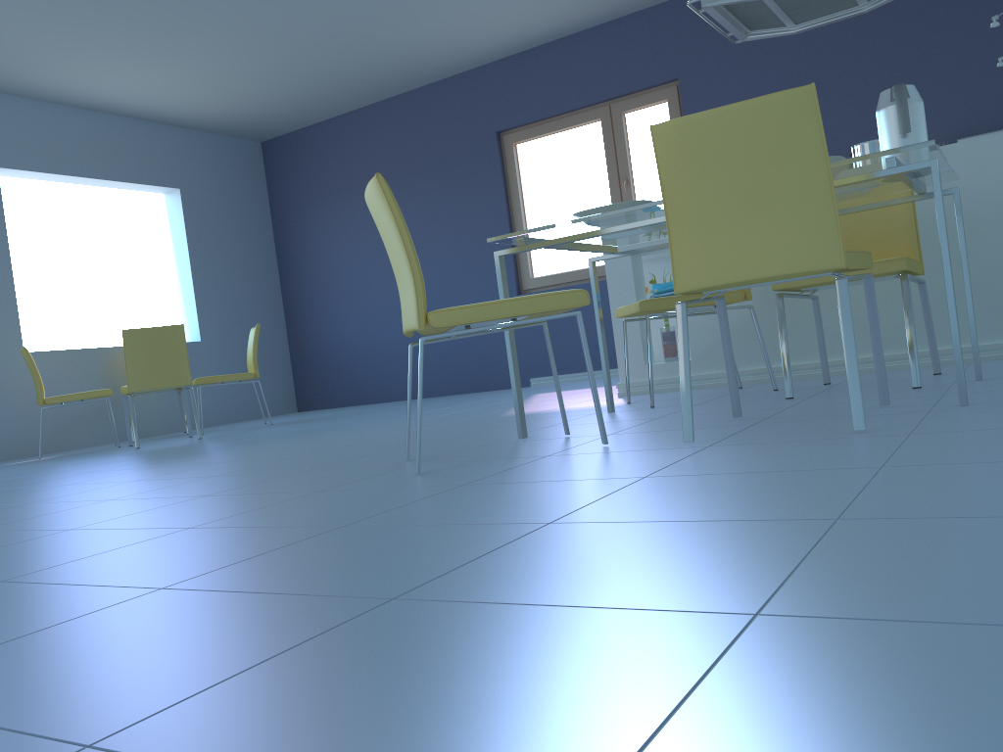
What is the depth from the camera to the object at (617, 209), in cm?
243.3
